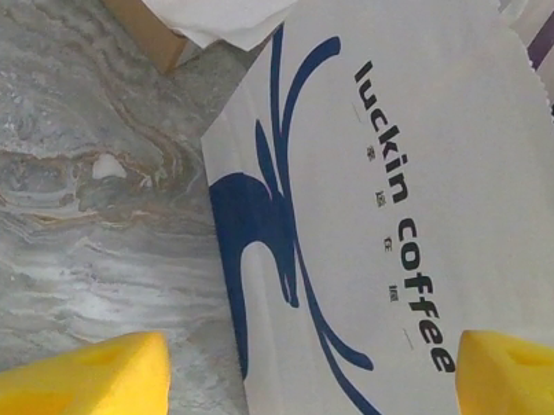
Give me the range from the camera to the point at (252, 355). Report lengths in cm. 35.1 cm
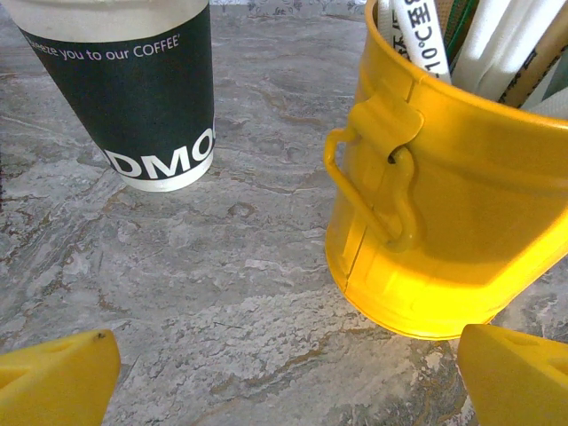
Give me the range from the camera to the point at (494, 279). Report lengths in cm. 11.0 cm
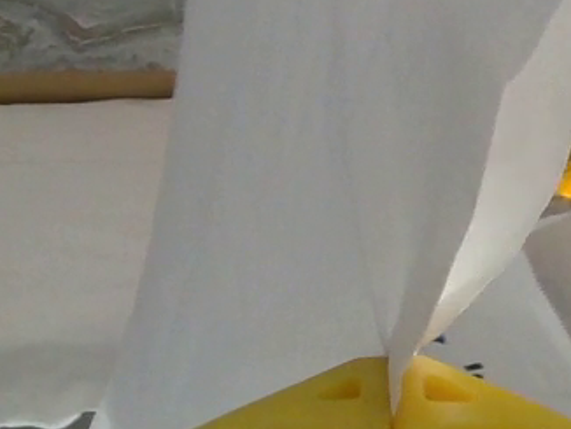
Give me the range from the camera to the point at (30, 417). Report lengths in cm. 40.0 cm
